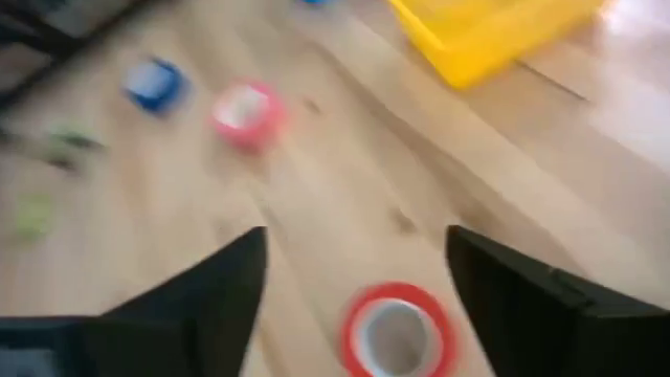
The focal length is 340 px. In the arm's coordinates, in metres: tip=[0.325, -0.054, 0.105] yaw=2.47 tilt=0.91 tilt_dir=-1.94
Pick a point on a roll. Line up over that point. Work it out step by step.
Roll: pixel (398, 335)
Going straight down, the gripper lands at: (419, 303)
Offset right in the picture: about -0.015 m
Offset up in the picture: about -0.018 m
Picture right, in the arm's axes = (cos(yaw), sin(yaw)) = (cos(2.47), sin(2.47)) = (-0.783, 0.622)
Picture up, in the arm's axes = (-sin(yaw), cos(yaw)) = (-0.622, -0.783)
Move = offset right * picture right + offset up * picture up = -0.015 * (-0.783, 0.622) + (-0.018) * (-0.622, -0.783) = (0.023, 0.005) m
Target = tip + move = (0.325, -0.054) + (0.023, 0.005) = (0.348, -0.049) m
Distance to move = sqrt(0.023^2 + 0.005^2) = 0.024 m
Lined up to begin with (within 0.02 m)? 0.024 >= 0.02, so no
